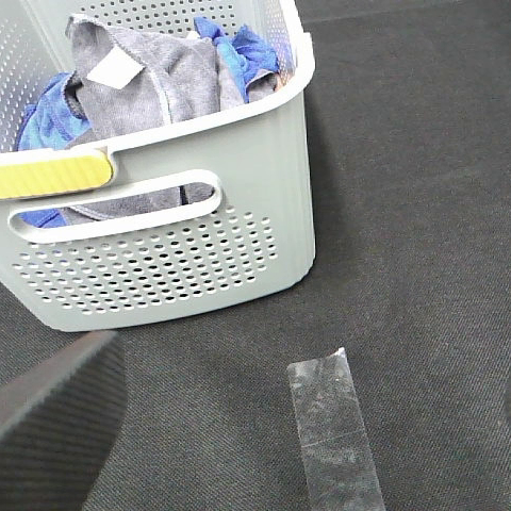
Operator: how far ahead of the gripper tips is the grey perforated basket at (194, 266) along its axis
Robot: 23.3 cm
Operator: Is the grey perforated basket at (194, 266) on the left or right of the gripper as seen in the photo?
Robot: left
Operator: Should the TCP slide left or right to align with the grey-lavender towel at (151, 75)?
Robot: left
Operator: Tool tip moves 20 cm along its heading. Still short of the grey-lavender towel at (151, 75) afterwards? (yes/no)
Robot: yes
